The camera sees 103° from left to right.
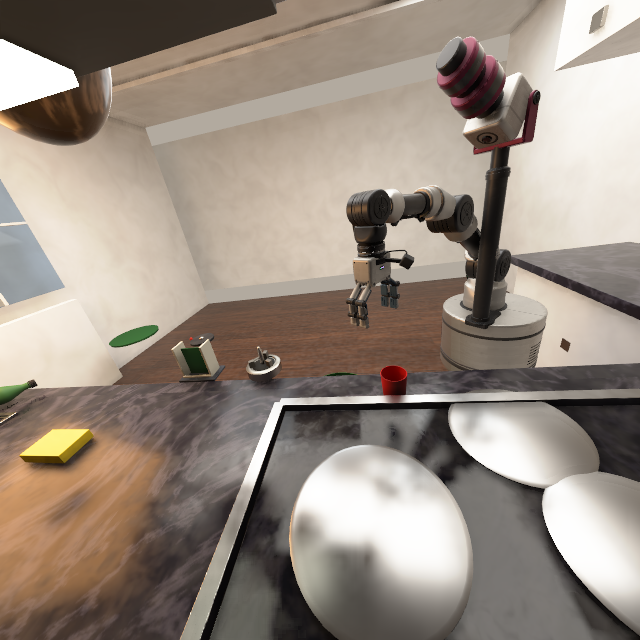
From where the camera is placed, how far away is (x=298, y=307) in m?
4.001

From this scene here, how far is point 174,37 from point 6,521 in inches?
39.91

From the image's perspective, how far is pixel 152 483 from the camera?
1.971ft

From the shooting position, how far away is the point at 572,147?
2182mm

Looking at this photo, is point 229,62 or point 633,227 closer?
point 633,227

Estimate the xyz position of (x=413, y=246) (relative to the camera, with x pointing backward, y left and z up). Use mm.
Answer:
(-4886, -1802, 1416)

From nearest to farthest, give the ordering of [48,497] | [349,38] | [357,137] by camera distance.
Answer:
[48,497] < [349,38] < [357,137]

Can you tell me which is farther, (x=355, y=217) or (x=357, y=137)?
(x=357, y=137)

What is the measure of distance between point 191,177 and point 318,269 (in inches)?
117.62

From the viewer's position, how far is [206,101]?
3259 mm

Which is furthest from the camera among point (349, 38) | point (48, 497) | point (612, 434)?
point (349, 38)

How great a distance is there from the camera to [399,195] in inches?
21.71

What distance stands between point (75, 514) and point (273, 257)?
16.752 feet

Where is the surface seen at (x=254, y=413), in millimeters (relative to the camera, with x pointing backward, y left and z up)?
(-759, 196, -280)

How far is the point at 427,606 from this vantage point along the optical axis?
0.336 metres

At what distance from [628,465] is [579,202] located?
2685mm

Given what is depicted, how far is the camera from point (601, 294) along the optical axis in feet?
3.638

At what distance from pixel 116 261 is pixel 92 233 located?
371mm

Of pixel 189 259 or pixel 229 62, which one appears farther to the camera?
pixel 189 259

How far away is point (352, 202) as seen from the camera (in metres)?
0.541

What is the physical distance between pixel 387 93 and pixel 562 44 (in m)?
3.515

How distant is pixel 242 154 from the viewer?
4.581m

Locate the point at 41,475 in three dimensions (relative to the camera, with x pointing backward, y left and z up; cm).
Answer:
(-67.2, 73.8, -41.2)
